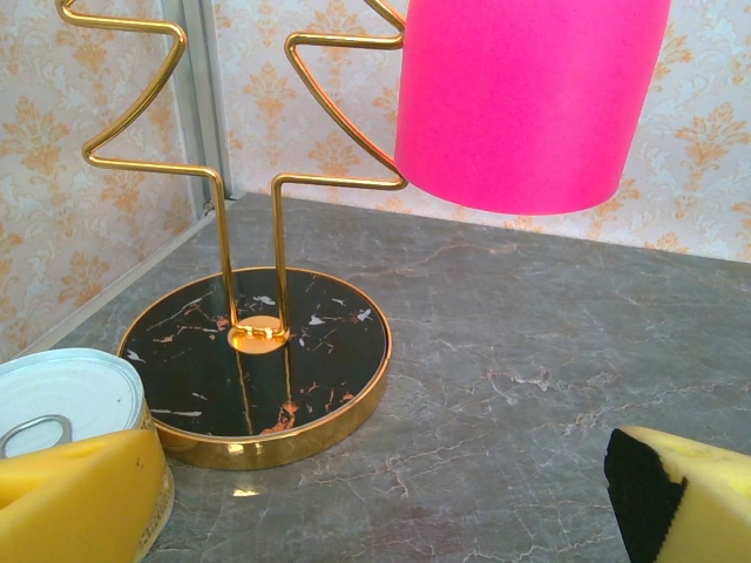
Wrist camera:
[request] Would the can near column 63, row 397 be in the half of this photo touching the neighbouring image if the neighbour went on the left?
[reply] Yes.
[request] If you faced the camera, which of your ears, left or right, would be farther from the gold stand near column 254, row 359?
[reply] Left.
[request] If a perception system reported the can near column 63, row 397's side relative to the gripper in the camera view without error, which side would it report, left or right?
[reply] Left.
